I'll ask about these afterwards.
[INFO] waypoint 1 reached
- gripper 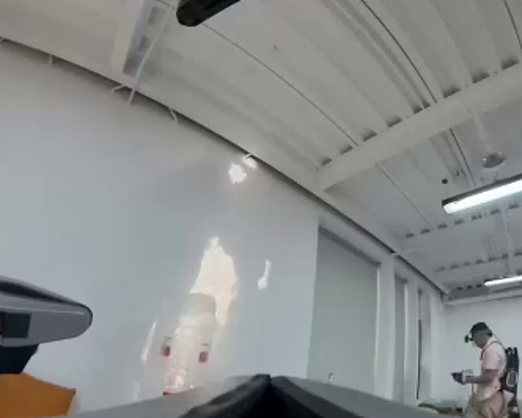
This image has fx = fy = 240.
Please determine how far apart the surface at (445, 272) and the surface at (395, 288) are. 1.25 m
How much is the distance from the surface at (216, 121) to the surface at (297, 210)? 1.09 m
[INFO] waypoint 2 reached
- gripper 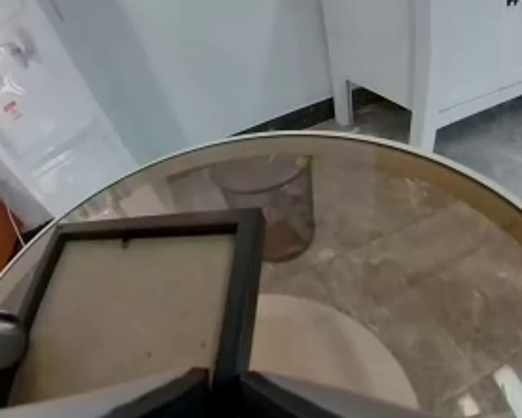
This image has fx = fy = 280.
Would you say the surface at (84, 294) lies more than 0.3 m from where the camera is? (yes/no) no
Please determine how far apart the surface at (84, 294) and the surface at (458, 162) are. 1.10 m
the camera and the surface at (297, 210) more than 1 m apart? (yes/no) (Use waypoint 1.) yes
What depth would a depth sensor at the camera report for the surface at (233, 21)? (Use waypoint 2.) 0.86 m
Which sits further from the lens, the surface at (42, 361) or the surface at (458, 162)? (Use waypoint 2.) the surface at (458, 162)
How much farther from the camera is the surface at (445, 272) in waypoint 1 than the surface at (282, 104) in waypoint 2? 2.46 m
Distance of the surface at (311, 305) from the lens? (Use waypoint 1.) 1.98 m
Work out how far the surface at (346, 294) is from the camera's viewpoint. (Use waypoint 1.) 2.57 m
